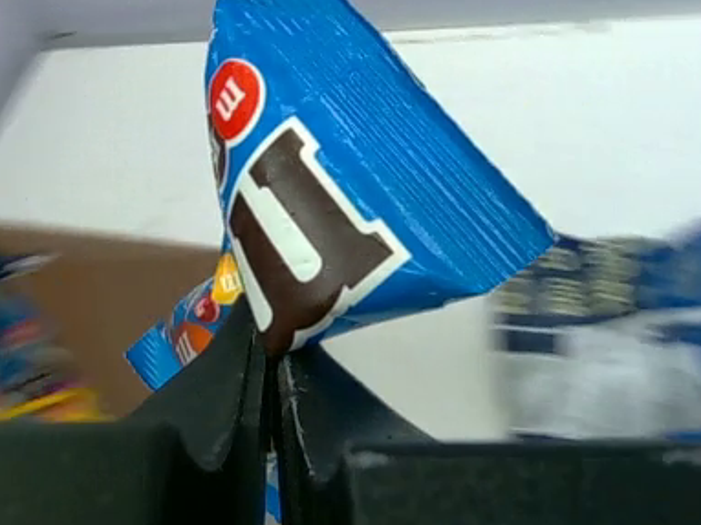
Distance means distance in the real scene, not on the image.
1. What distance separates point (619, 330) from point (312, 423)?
~39.9 centimetres.
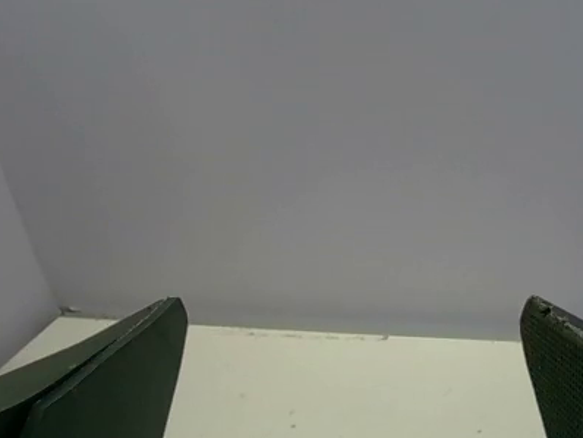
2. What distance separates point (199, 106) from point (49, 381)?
~83.1 centimetres.
